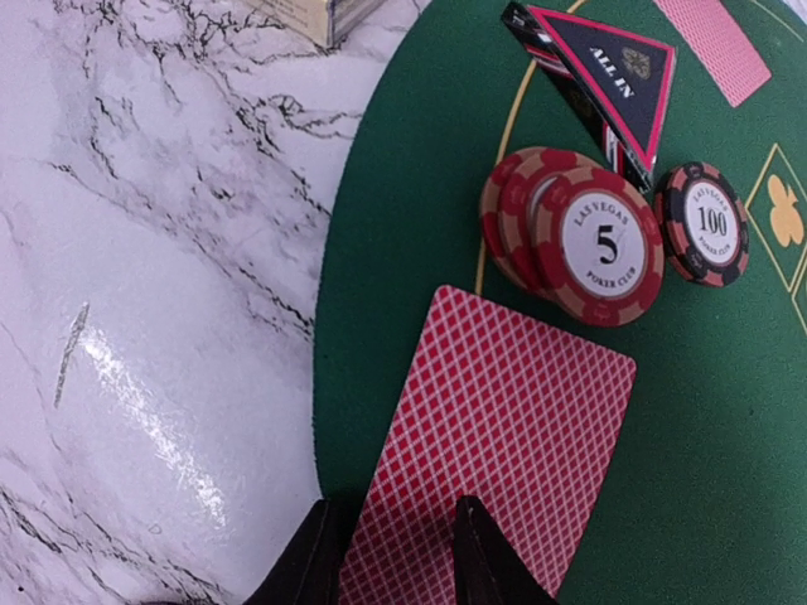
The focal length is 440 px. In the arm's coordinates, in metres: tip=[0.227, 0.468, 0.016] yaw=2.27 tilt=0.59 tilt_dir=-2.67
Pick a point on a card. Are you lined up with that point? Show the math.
Card: pixel (506, 429)
Spot straight below the gripper: (397, 517)
Offset right in the image ≈ 0.027 m
Offset up in the image ≈ 0.021 m
Image right, in the arm's axes = (cos(yaw), sin(yaw)) = (cos(2.27), sin(2.27)) = (-0.644, 0.765)
Image up, in the arm's axes = (-sin(yaw), cos(yaw)) = (-0.765, -0.644)
Move = offset right * image right + offset up * image up = 0.027 * (-0.644, 0.765) + 0.021 * (-0.765, -0.644) = (-0.033, 0.007) m
Goal = tip + move = (0.227, 0.468) + (-0.033, 0.007) = (0.194, 0.475) m
Distance to move = sqrt((-0.033)^2 + 0.007^2) = 0.034 m
Lined up (within 0.02 m)? 0.034 >= 0.02, so no
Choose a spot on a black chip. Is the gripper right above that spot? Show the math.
Black chip: pixel (704, 224)
Spot straight below the gripper: (397, 517)
Offset right in the image ≈ 0.093 m
Offset up in the image ≈ 0.075 m
Image right, in the arm's axes = (cos(yaw), sin(yaw)) = (cos(2.27), sin(2.27)) = (-0.644, 0.765)
Image up, in the arm's axes = (-sin(yaw), cos(yaw)) = (-0.765, -0.644)
Move = offset right * image right + offset up * image up = 0.093 * (-0.644, 0.765) + 0.075 * (-0.765, -0.644) = (-0.117, 0.023) m
Goal = tip + move = (0.227, 0.468) + (-0.117, 0.023) = (0.110, 0.491) m
Distance to move = sqrt((-0.117)^2 + 0.023^2) = 0.119 m
Lined up (within 0.02 m)? 0.119 >= 0.02, so no
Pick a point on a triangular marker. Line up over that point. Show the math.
Triangular marker: pixel (605, 76)
Spot straight below the gripper: (397, 517)
Offset right in the image ≈ 0.061 m
Offset up in the image ≈ 0.118 m
Image right, in the arm's axes = (cos(yaw), sin(yaw)) = (cos(2.27), sin(2.27)) = (-0.644, 0.765)
Image up, in the arm's axes = (-sin(yaw), cos(yaw)) = (-0.765, -0.644)
Move = offset right * image right + offset up * image up = 0.061 * (-0.644, 0.765) + 0.118 * (-0.765, -0.644) = (-0.130, -0.029) m
Goal = tip + move = (0.227, 0.468) + (-0.130, -0.029) = (0.097, 0.439) m
Distance to move = sqrt((-0.130)^2 + (-0.029)^2) = 0.133 m
Lined up before moving (within 0.02 m)? 0.133 >= 0.02, so no
